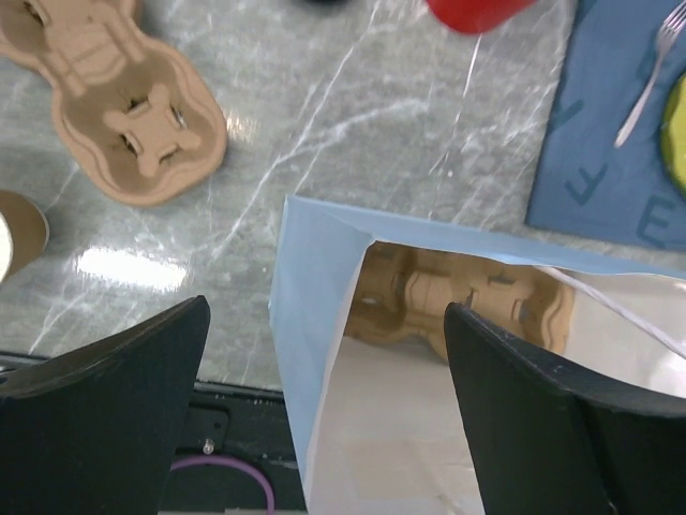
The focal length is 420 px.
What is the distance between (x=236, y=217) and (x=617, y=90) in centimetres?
42.5

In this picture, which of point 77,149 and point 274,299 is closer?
point 77,149

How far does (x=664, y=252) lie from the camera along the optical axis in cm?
51.1

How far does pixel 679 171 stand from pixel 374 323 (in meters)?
0.404

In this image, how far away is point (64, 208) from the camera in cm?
35.1

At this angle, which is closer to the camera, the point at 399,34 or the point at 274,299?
the point at 274,299

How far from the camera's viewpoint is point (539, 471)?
7.7 centimetres

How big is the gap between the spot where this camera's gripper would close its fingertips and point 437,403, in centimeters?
14.9

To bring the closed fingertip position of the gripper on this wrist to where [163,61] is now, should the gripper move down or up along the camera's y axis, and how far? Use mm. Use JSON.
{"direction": "up", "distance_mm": 161}

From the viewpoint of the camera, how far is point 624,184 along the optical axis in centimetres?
47.4

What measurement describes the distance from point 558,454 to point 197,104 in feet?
1.020

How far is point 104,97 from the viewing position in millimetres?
306

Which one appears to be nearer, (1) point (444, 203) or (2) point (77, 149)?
(2) point (77, 149)

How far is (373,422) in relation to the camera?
228 mm

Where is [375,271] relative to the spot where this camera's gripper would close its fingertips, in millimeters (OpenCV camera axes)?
(38, -7, 250)

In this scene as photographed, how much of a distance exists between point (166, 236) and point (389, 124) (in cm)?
23.2

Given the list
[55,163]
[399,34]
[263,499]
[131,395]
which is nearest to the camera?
[131,395]

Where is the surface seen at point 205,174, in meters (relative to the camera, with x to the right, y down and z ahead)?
(-0.102, -0.064, 0.313)

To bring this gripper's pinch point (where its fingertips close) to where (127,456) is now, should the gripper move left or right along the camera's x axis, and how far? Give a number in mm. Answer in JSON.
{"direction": "left", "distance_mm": 43}

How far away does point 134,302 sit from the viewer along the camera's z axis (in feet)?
1.235

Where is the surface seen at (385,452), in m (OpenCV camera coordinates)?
(0.022, 0.094, 0.205)

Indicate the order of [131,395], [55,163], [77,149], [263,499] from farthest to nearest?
[263,499] → [55,163] → [77,149] → [131,395]

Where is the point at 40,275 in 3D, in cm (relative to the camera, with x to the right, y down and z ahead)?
(-25.8, 1.3, 35.5)

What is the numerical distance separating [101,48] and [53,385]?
0.292 m

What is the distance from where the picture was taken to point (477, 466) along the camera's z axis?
11.3cm

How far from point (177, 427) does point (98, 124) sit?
0.923 ft

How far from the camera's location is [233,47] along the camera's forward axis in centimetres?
36.0
